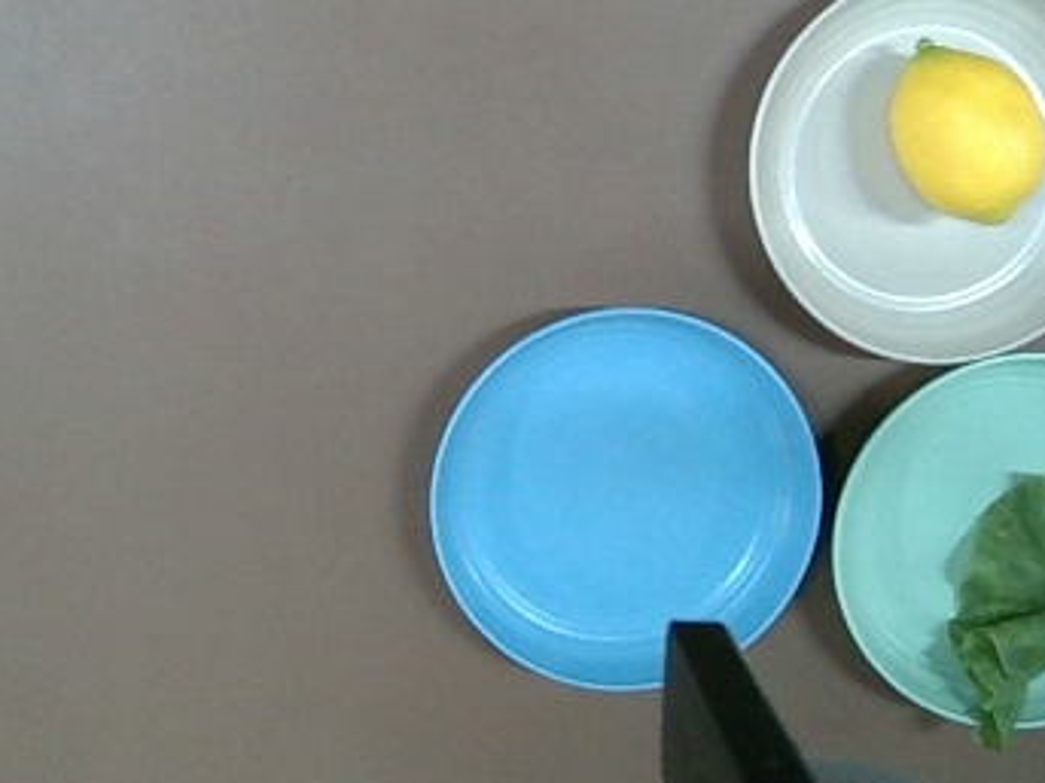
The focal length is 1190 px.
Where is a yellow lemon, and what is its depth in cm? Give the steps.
Pixel: (970, 132)
Endpoints: (948, 211), (991, 59)
Apparent size = sqrt((991 - 948)**2 + (211 - 59)**2) = 158 px
True size ~ 7.4 cm
Depth = focal length * true size / apparent size = 1190 * 7.4 / 158 = 55.7 cm
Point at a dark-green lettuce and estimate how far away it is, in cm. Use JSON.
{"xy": [1043, 580], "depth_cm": 60.5}
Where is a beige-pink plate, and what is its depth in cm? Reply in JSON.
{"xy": [827, 248], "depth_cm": 59.8}
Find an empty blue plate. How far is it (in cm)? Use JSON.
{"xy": [626, 498], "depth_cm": 61.3}
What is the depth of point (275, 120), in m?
0.600
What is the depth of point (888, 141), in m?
0.595
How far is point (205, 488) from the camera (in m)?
0.617
